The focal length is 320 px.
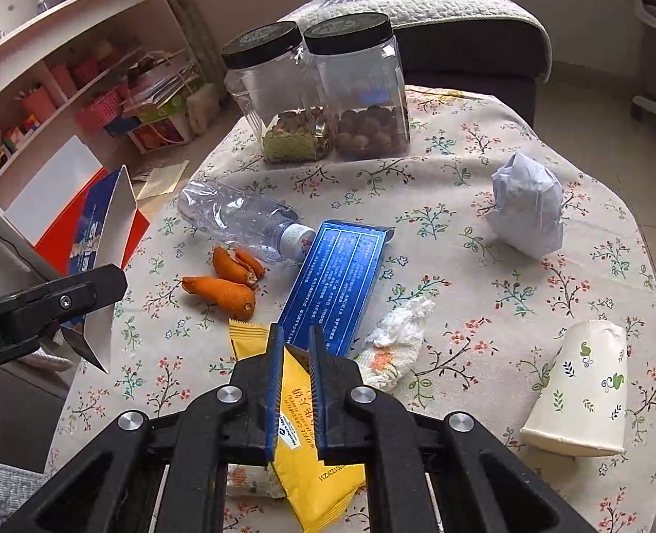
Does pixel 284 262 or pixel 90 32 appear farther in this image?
pixel 90 32

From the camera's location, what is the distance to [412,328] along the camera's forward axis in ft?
0.671

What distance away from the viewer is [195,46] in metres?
0.996

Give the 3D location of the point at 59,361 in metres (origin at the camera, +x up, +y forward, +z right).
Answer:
(-0.131, 0.292, -0.348)

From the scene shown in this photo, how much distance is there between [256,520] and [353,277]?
0.194m

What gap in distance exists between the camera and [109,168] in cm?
112.2

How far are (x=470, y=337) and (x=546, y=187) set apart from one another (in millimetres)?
130

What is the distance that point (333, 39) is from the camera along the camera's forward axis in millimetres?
240

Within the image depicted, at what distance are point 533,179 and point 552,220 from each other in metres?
0.037

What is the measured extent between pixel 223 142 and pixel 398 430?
519 mm

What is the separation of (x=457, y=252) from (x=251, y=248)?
0.184m

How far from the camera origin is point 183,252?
342 mm

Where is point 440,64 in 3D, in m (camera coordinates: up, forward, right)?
(0.374, 0.481, 0.222)

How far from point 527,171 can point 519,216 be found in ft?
0.117

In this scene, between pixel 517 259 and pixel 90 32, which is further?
pixel 90 32

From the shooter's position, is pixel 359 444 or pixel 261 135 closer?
pixel 359 444

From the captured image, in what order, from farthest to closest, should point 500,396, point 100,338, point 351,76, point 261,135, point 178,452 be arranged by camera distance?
point 261,135, point 351,76, point 500,396, point 100,338, point 178,452

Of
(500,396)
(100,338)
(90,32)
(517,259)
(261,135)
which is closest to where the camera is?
(100,338)

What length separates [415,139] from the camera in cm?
35.7

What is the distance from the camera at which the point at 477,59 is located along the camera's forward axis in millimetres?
445

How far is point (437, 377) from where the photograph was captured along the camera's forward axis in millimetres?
207

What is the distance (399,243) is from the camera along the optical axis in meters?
0.281

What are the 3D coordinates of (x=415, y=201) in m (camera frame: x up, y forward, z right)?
(0.065, 0.306, 0.089)
